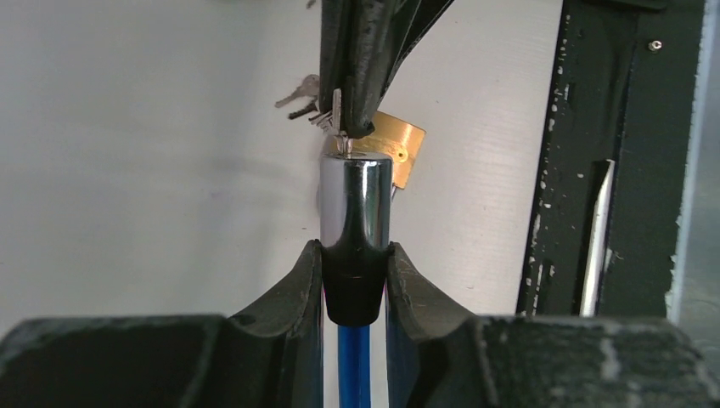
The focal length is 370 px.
Before I do anything, I need to know how wide the cylinder is. (Unit: cm) 2.3 centimeters.
Find the depth of the key at pixel column 308, row 89. (Unit: cm) 30.1 centimeters.
From the image, estimate how long the cylinder really is. (Unit: cm) 6.0 centimeters.
i need the depth for the cylinder
(Unit: cm) 11.8 centimeters.
Roughly how far is the cylinder at pixel column 356, row 174 from the key at pixel column 308, row 89 in the actual scene? (Unit: cm) 20.6 centimeters.
